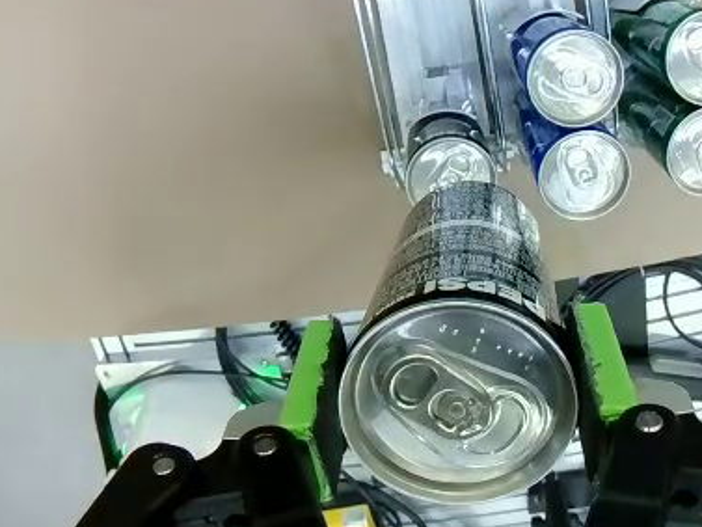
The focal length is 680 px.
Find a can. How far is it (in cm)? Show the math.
Position in the image: (568, 67)
Endpoints: (526, 93), (609, 43)
Apparent size = √((609 − 526)² + (93 − 43)²) = 97 px
Physical size ≈ 5.2 cm
Distance = focal length × physical size ÷ apparent size = 680 × 5.2 ÷ 97 = 36.5 cm
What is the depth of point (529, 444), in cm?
13.1
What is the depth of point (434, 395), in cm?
13.3
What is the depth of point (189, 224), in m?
0.533
